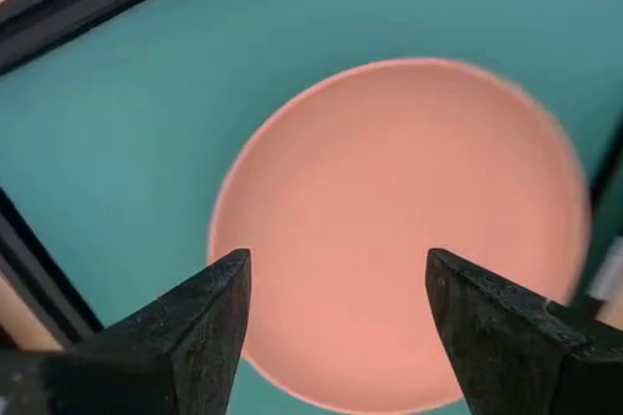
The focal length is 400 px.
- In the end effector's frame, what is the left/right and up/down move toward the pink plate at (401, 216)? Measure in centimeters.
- To line the gripper up with the pink plate at (401, 216) in its own frame, it should move 3.5 centimeters to the right and 2.6 centimeters down.
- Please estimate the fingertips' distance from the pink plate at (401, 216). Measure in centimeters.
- The gap from the gripper tips to the pink plate at (401, 216) is around 10.3 centimeters.
